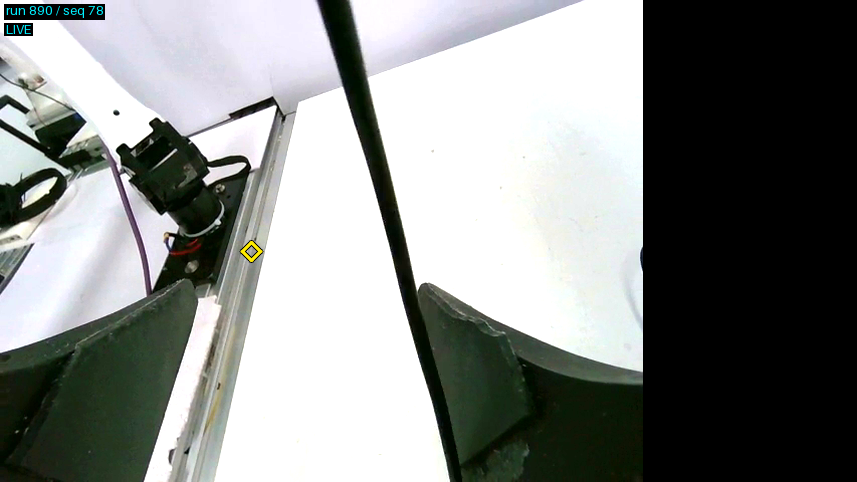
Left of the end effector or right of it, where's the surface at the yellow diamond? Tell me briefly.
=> Left, as far as I can tell.
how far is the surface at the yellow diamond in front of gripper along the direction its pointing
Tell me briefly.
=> 0.220 m from the fingertips.
